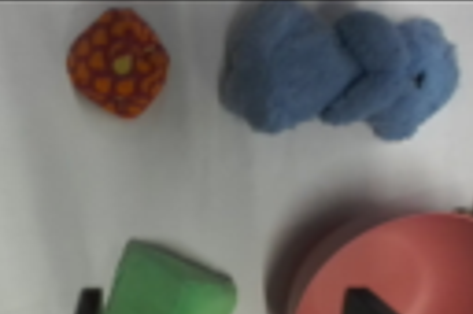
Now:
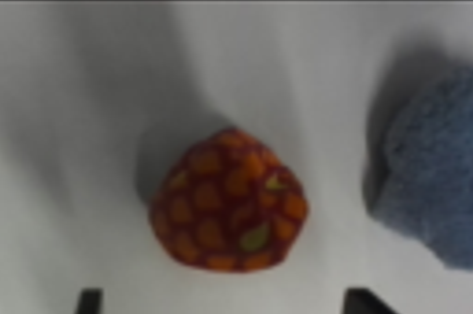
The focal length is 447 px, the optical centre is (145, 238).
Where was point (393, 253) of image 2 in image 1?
[235, 136]
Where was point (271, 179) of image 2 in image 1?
[142, 37]
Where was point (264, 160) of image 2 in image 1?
[141, 27]
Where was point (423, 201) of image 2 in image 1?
[242, 81]
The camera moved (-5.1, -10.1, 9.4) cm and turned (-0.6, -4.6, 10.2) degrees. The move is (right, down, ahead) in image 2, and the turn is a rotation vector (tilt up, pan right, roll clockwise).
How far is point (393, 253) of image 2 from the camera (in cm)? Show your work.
Same point in image 1: (235, 136)
Lens distortion: small
Without the rotation = (235, 136) rotated by (0.6, 4.6, -10.2) degrees = (253, 111)
Shift in y = 111 − 253 = -142 px
Pixels from centre = 111 − 238 = -127 px
Depth = (focal length × move down − pixels from centre × move ahead) ÷ shift = (447 × (-10.1) − (-127) × 9.4) ÷ (-142) = (-4514.7 − (-1193.8)) ÷ (-142) = -3320.9 ÷ (-142) = 23.4 cm
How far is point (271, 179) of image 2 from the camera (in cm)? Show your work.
Same point in image 1: (142, 37)
Lens distortion: small
Without the rotation = (142, 37) rotated by (0.6, 4.6, -10.2) degrees = (142, 32)
Shift in y = 32 − 179 = -147 px
Pixels from centre = 32 − 238 = -206 px
Depth = (focal length × move down − pixels from centre × move ahead) ÷ shift = (447 × (-10.1) − (-206) × 9.4) ÷ (-147) = (-4514.7 − (-1936.4)) ÷ (-147) = -2578.3 ÷ (-147) = 17.5 cm
